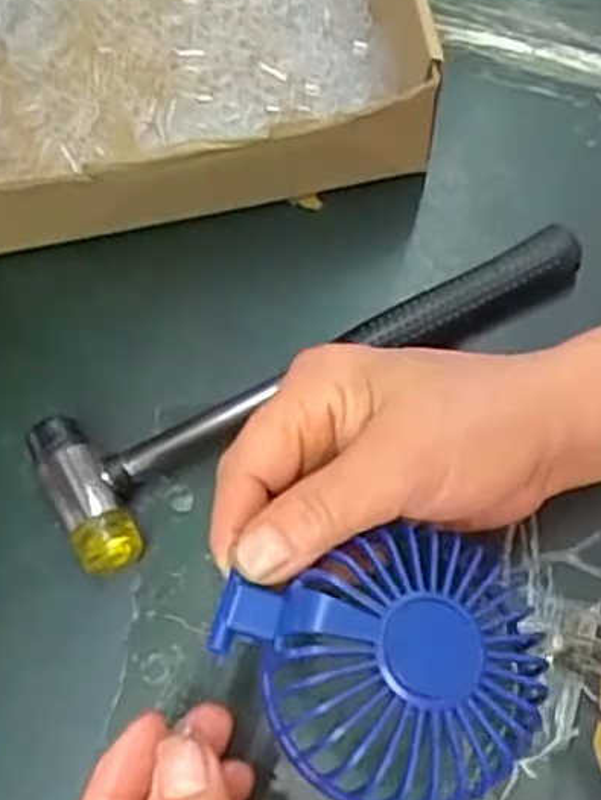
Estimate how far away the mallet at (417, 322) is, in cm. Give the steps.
Edges: (39, 485), (574, 280)
True size: about 23.1 cm
Size in the image = sqrt((574 - 39)^2 + (485 - 280)^2) = 573 px
Focal length: about 900 px
Distance from the camera = focal length * true size / size in the image = 900 * 23.1 / 573 = 36.3 cm
